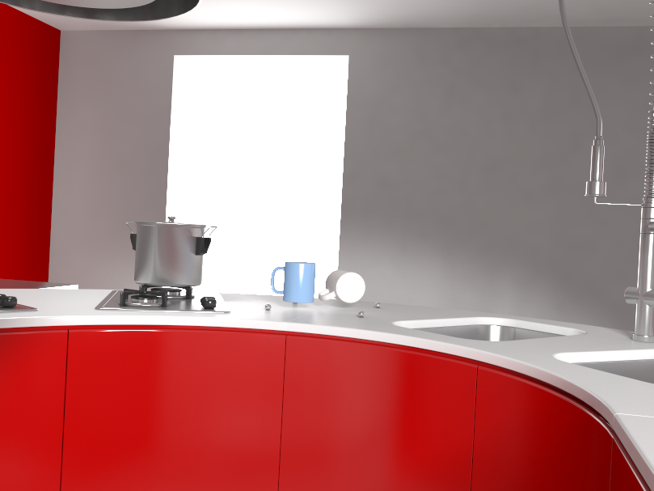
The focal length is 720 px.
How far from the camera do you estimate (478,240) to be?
5096 mm

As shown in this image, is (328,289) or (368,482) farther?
(328,289)

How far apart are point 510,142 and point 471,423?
4005 mm

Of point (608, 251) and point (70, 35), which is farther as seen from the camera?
point (70, 35)

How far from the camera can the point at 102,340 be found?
1535 millimetres

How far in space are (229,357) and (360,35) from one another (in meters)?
4.14

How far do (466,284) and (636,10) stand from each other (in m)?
2.12

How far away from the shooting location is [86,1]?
1903 millimetres

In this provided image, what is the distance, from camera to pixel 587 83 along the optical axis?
156 cm

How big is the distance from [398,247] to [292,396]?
3.72 meters

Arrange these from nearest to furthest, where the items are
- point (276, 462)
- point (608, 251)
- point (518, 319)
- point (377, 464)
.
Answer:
1. point (377, 464)
2. point (276, 462)
3. point (518, 319)
4. point (608, 251)

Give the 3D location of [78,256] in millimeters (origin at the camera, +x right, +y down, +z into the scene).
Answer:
(-2003, 91, 5837)

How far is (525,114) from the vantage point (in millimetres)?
5010

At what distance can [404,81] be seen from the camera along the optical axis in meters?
5.21

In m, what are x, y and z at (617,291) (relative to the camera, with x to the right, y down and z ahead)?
(2.00, 0.32, 4.88)

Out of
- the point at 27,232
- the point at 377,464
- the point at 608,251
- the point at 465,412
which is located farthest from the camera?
the point at 27,232

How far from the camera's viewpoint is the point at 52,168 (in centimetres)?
586

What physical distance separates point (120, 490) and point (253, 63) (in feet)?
15.2

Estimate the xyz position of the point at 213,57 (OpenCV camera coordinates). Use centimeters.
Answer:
(-89, -147, 562)

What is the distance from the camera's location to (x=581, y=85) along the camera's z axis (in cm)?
492

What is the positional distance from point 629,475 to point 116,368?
43.7 inches

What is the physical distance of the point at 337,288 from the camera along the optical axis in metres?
1.84

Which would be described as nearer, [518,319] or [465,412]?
[465,412]
